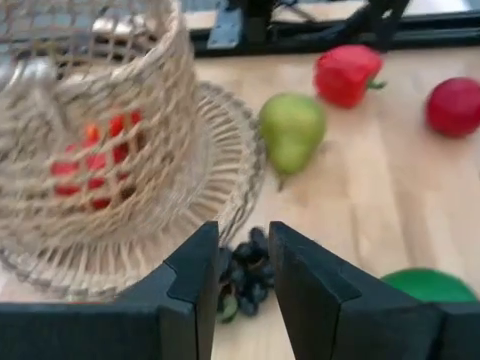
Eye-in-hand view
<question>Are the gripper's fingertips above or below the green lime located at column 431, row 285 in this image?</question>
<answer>Above.</answer>
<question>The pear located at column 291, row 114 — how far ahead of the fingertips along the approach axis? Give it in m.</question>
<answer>0.27</answer>
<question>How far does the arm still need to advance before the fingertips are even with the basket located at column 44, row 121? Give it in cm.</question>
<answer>13</answer>
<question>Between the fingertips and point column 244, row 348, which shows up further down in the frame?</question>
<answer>Point column 244, row 348.</answer>
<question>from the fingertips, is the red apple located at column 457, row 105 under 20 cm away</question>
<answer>Nope.</answer>
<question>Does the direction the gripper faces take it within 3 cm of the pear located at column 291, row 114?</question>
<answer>Nope.</answer>
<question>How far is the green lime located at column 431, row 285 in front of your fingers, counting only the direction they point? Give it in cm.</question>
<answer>10</answer>
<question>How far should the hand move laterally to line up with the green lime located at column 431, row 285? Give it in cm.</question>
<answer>15 to the right</answer>
